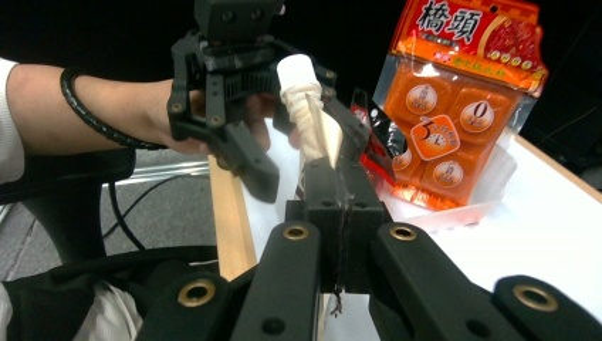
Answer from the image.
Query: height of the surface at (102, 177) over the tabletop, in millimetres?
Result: 23
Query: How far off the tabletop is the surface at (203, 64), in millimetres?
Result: 236
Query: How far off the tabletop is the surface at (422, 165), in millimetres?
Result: 55
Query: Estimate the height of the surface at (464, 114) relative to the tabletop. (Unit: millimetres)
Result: 127
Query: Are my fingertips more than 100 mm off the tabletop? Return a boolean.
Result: true
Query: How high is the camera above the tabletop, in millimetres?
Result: 311
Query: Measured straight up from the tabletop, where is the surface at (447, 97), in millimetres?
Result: 140
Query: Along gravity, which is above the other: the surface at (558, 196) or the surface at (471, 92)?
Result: surface at (471, 92)
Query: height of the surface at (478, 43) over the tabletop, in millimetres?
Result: 198
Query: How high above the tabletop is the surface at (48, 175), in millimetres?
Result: 47
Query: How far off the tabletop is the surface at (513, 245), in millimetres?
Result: 0
